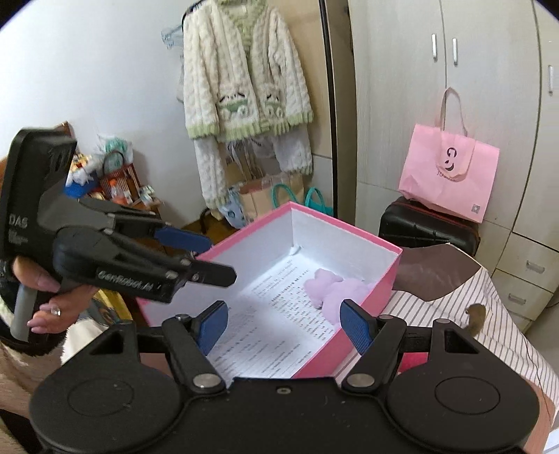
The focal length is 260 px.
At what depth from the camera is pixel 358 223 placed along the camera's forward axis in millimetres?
1194

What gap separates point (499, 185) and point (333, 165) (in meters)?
0.619

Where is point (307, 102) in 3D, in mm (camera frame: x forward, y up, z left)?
(1008, 632, -109)

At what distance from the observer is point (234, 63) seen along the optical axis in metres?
0.798

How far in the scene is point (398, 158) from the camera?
2.901ft

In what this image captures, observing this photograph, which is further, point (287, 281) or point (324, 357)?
point (287, 281)

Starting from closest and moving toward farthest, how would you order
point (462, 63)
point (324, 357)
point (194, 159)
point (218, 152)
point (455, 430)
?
1. point (455, 430)
2. point (324, 357)
3. point (462, 63)
4. point (218, 152)
5. point (194, 159)

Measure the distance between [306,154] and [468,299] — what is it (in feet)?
3.477

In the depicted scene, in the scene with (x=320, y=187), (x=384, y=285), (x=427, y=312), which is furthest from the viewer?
(x=320, y=187)

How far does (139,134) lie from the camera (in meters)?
1.210

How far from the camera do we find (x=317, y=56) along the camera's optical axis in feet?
3.026

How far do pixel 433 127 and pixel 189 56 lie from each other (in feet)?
2.944

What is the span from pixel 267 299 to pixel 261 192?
2.783 ft

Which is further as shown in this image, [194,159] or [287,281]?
[194,159]

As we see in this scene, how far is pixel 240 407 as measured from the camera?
0.160 ft

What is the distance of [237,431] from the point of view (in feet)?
0.137

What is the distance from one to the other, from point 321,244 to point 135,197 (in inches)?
43.43

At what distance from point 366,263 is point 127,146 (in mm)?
1340

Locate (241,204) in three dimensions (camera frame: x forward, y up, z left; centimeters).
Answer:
(125.6, 21.2, 20.1)

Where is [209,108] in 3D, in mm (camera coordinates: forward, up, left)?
(831, 511, 270)

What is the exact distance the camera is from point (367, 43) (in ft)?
2.254

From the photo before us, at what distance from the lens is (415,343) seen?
0.083 metres
